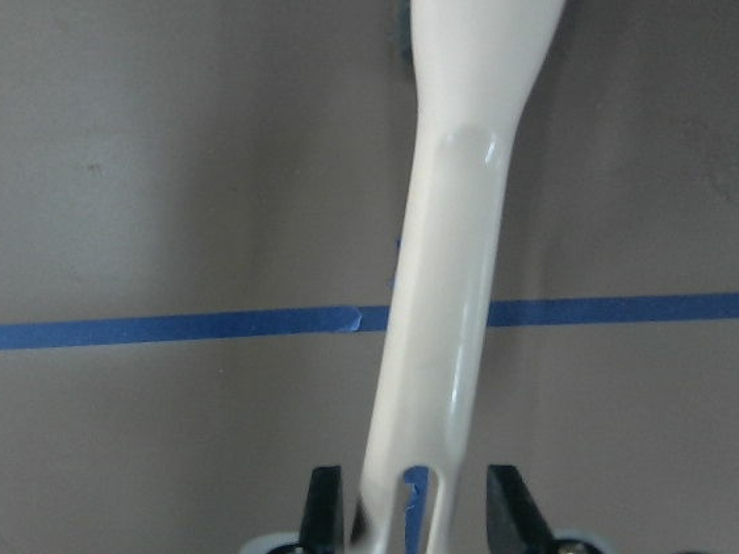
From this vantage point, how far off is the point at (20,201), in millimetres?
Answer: 209
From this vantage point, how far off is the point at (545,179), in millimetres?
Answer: 205
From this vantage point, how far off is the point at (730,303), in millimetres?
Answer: 218
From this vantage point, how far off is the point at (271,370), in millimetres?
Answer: 226
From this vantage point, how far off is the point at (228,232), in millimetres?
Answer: 211
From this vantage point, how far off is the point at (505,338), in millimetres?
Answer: 222
